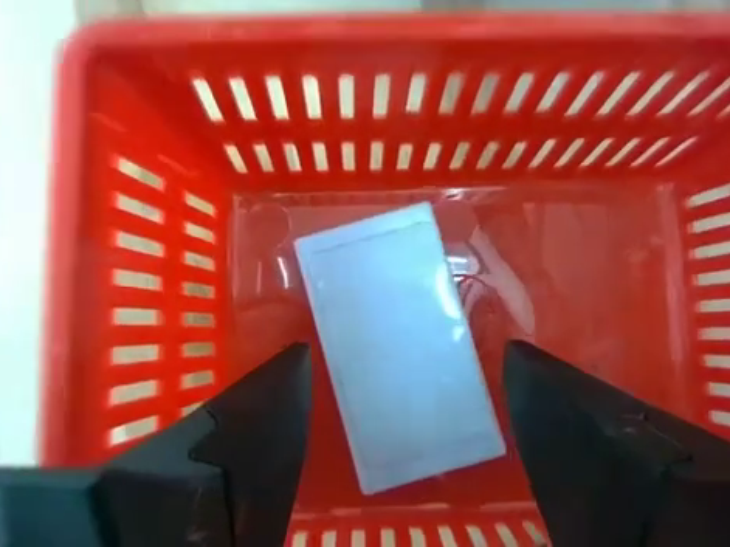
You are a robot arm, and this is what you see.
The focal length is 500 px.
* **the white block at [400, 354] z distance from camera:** 11.0cm
